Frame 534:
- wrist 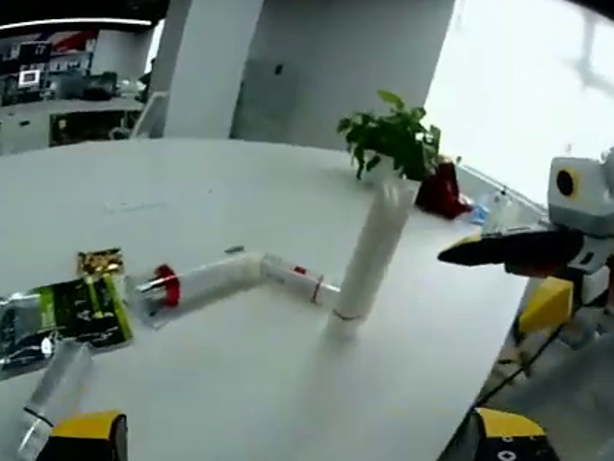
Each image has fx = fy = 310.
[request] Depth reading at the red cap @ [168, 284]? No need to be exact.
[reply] 30 cm from the camera.
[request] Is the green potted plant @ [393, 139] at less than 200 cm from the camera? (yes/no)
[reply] Yes
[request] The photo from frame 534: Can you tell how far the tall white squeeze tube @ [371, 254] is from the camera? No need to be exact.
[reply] Looks like 30 cm.
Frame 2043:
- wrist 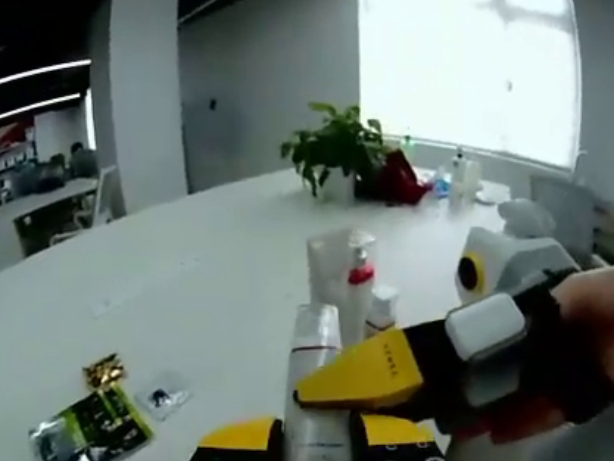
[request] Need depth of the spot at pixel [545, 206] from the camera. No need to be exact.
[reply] Looks like 120 cm.
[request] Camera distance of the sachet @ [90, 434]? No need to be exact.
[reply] Approximately 24 cm.
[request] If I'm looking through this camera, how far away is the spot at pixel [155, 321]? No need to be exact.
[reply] The spot at pixel [155, 321] sits about 46 cm away.
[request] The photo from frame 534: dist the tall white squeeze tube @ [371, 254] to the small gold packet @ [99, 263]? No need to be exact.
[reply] I'd say 33 cm.
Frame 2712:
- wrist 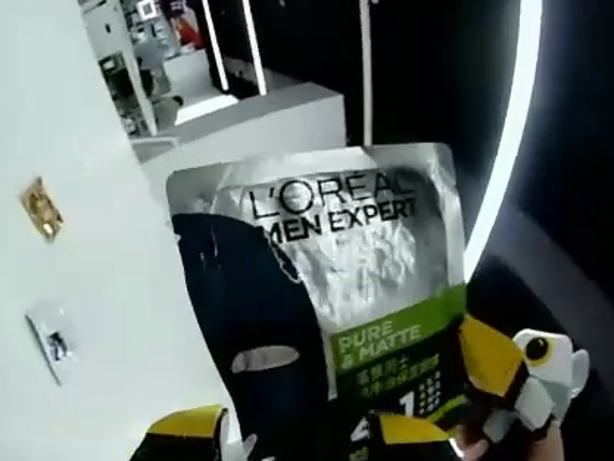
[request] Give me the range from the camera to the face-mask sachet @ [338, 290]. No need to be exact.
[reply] It's about 12 cm away.
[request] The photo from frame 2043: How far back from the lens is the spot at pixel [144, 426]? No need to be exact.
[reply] Depth: 27 cm.
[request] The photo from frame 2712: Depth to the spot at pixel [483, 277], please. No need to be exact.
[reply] Depth: 266 cm.
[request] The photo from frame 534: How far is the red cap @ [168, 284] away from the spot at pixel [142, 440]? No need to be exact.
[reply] Straight line: 16 cm.
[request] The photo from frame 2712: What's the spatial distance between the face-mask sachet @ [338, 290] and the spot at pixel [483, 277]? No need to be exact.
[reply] Best guess: 309 cm.
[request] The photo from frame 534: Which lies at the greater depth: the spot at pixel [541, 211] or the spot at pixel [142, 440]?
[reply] Probably the spot at pixel [541, 211].
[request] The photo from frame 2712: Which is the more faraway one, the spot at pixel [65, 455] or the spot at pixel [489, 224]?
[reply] That's the spot at pixel [489, 224].
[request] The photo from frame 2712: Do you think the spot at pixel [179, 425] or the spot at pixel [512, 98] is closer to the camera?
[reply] Should be the spot at pixel [179, 425].
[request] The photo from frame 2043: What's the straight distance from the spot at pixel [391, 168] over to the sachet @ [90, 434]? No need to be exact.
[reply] About 112 cm.
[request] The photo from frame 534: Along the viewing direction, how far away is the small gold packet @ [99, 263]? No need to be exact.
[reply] Maybe 34 cm.
